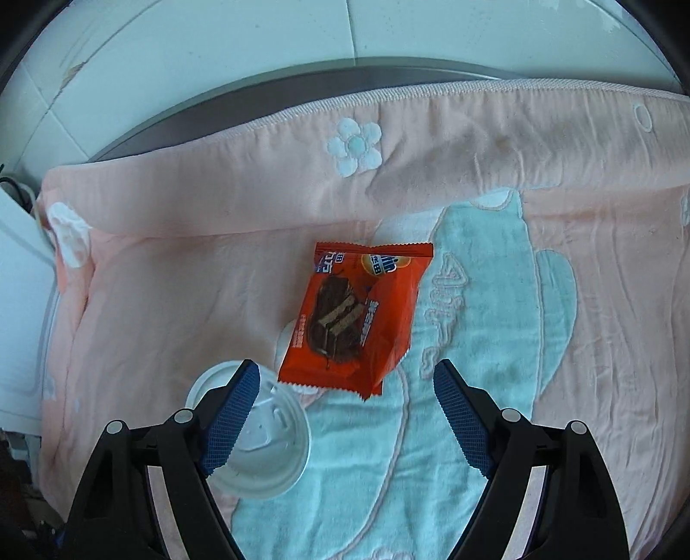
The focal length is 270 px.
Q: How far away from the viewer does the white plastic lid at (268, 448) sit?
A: approximately 150 millimetres
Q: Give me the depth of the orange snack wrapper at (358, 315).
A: approximately 153 millimetres
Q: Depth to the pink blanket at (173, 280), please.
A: approximately 211 millimetres
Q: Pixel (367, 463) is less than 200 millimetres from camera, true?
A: yes
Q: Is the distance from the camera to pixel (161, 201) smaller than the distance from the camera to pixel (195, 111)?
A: no
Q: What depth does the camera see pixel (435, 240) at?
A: approximately 196 millimetres
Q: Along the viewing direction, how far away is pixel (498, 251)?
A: approximately 185 millimetres
